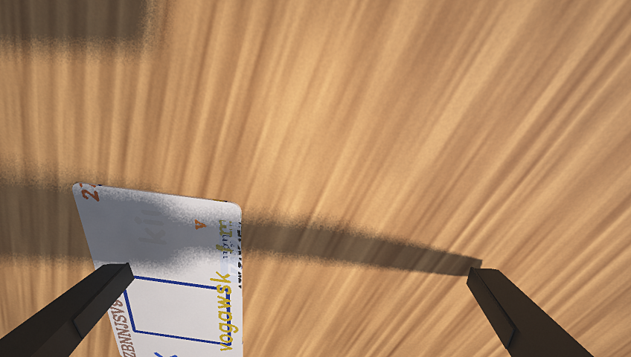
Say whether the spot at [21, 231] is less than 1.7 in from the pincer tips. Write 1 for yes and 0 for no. 0
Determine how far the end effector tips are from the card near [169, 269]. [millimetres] Around 46 mm, I'd say.
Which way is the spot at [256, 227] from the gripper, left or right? Left.
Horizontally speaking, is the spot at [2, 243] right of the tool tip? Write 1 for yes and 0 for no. 0
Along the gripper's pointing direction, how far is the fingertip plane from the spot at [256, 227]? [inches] About 0.2 in.
